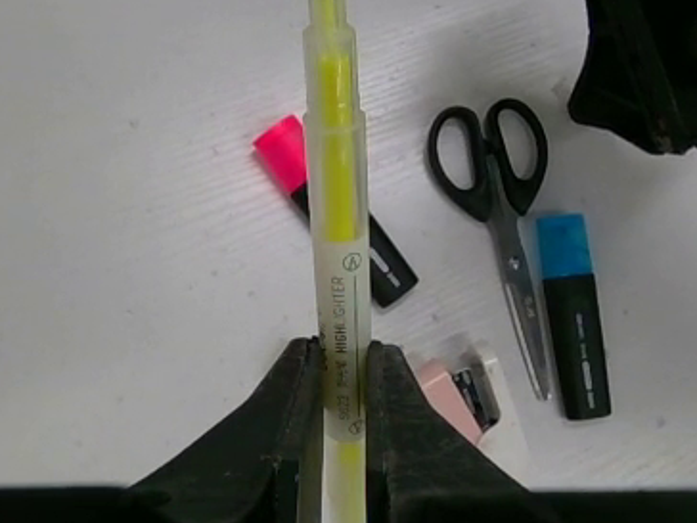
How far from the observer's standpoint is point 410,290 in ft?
1.24

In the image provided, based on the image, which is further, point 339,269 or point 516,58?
point 516,58

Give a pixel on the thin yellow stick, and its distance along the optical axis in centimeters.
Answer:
(334, 169), 12.3 centimeters

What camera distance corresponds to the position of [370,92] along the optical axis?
1.291ft

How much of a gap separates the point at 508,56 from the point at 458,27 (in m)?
0.03

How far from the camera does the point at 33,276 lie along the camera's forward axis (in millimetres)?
357

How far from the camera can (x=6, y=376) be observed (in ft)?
1.14

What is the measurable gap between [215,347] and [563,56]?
245 millimetres

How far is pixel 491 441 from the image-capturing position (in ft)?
1.13

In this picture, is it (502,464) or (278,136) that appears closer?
(502,464)

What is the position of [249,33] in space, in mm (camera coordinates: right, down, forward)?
(-51, -117, 391)

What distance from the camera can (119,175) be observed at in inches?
14.56

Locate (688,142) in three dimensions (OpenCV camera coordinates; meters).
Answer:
(0.145, -0.050, 0.312)

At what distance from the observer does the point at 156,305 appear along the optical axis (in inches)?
14.24

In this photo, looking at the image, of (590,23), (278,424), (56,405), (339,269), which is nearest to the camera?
(278,424)

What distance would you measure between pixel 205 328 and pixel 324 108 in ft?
0.85

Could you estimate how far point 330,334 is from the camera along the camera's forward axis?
139mm
